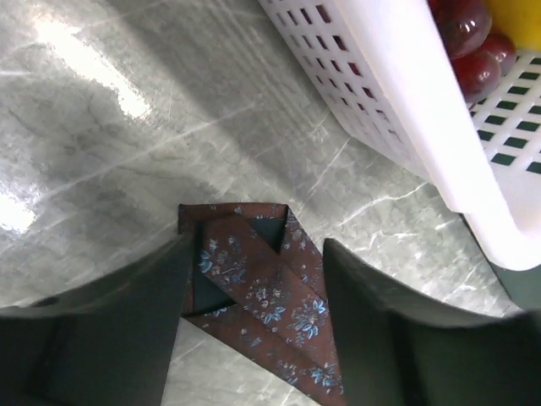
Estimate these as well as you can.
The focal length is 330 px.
Question: Camera distance of the fruit basket at (397, 101)?
A. 21 millimeters
B. 74 millimeters
C. 11 millimeters
D. 40 millimeters
Answer: B

Question: Can you tell how far point (264, 118) is from the camera?
A. 169 millimeters
B. 610 millimeters
C. 89 millimeters
D. 321 millimeters
Answer: A

Question: Estimate the extra distance from the camera to point (363, 158) compared with point (390, 380).
A. 678 millimeters
B. 236 millimeters
C. 400 millimeters
D. 139 millimeters
Answer: D

Question: farther from camera: point (294, 322) or point (56, 193)?
A. point (56, 193)
B. point (294, 322)
Answer: B

Question: what is distance of point (536, 101) to the camera
A. 20 millimeters
B. 77 millimeters
C. 39 millimeters
D. 152 millimeters
Answer: D

Question: Can you estimate how far the fruit basket at (397, 101) is from point (536, 101)?
A. 126 millimeters
B. 275 millimeters
Answer: A

Question: the camera and point (305, 345) less than 80 millimeters apart?
A. No
B. Yes
Answer: A

Question: How far is point (305, 345) from point (294, 322)?
Answer: 21 millimeters

